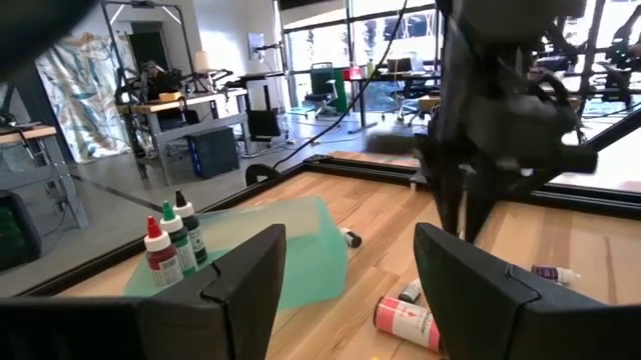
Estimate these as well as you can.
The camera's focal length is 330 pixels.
Distance of point (229, 132) from camera < 2 m?
No
Can you tell how far point (205, 128) is from the camera? No need to be exact.
Maybe 3.4 m.
Estimate depth: point (372, 324). No need to be exact.
About 0.4 m.
Tell me whether point (202, 157) is closer to the camera than point (602, 229).
No
distance camera point (295, 119)
No need to be exact.
It's 5.5 m away.
How far is point (335, 103) from where the picture was taken? No need to be exact.
Its depth is about 5.3 m.
How far do you reckon point (602, 229) is from point (202, 157)? No need to be exact.
Around 3.4 m.
